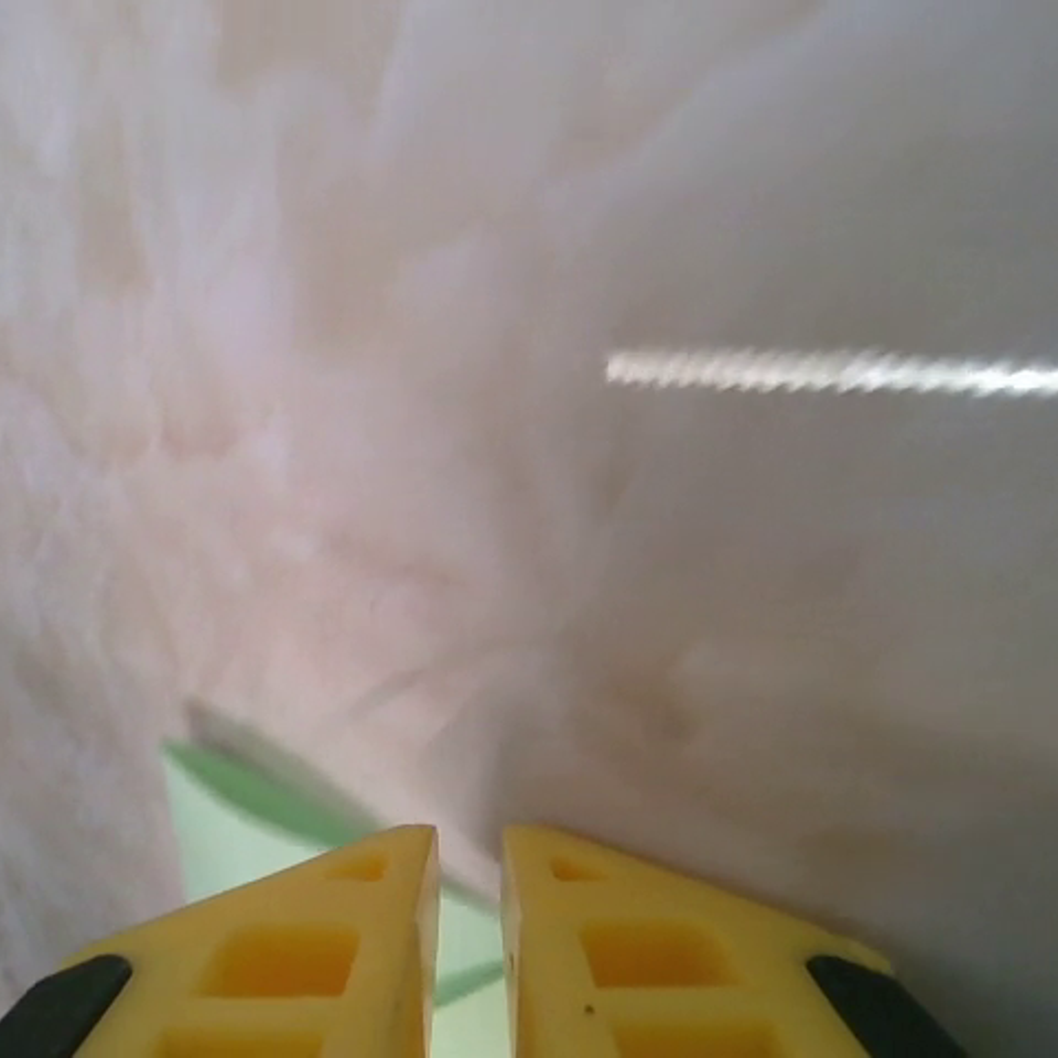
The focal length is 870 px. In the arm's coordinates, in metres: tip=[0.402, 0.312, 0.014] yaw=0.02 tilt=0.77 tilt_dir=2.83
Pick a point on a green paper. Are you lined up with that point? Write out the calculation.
Green paper: pixel (250, 821)
Going straight down, the gripper lands at: (498, 849)
Gap right in the image ≈ -0.041 m
Gap up in the image ≈ -0.010 m, after correcting for the viewing angle (in raw pixels, the point is above the landing spot)
Image right, in the arm's axes = (cos(yaw), sin(yaw)) = (cos(0.02), sin(0.02)) = (1.000, 0.020)
Image up, in the arm's axes = (-sin(yaw), cos(yaw)) = (-0.020, 1.000)
Move = gap right × image right + gap up × image up = -0.041 × (1.000, 0.020) + (-0.010) × (-0.020, 1.000) = (-0.041, -0.011) m
Target = tip + move = (0.402, 0.312) + (-0.041, -0.011) = (0.361, 0.301) m
Distance to move = √((-0.041)² + (-0.011)²) = 0.042 m
Lined up (within 0.02 m)? 0.042 ≥ 0.02, so no
